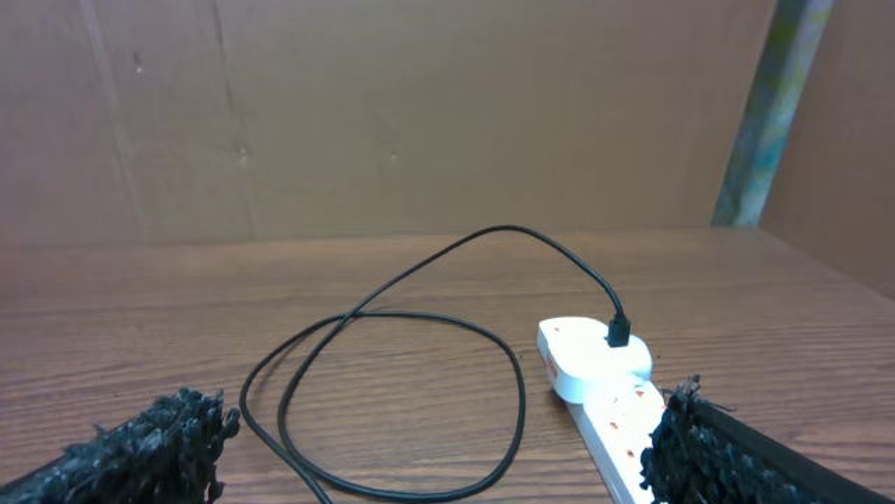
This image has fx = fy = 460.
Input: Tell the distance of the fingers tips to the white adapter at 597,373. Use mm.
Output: 241 millimeters
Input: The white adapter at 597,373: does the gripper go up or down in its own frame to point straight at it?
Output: down
